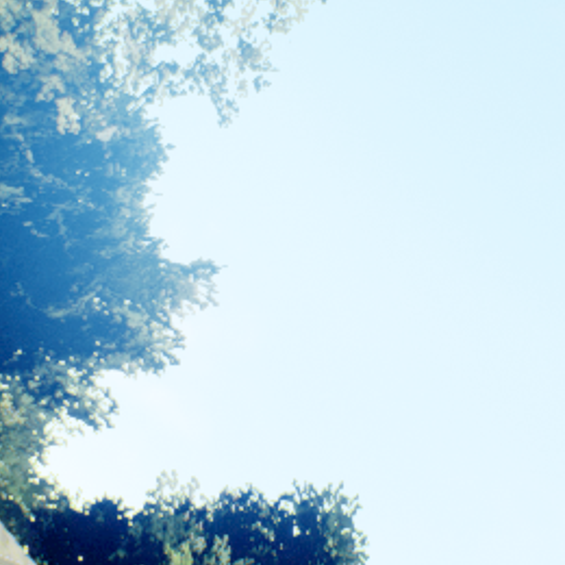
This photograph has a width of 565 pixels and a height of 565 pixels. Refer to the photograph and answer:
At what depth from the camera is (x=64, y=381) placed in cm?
5002

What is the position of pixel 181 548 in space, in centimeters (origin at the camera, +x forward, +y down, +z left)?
(5028, 1829, 710)

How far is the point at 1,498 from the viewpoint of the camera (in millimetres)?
79091

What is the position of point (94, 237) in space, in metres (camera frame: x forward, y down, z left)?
(47.60, -3.27, 12.98)

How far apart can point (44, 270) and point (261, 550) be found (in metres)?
28.1

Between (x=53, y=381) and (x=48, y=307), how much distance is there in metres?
5.68

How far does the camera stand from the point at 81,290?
162 feet

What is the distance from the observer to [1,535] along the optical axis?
24786 millimetres

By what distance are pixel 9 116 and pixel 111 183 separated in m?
8.25

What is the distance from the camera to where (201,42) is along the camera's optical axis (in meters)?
21.8

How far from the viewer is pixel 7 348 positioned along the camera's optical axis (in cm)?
5475

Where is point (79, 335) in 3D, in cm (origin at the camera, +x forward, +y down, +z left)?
(4777, 341, 1391)

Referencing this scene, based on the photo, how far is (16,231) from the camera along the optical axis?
47718 mm

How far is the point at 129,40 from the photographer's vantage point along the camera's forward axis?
47428 millimetres

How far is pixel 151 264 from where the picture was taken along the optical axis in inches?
1960
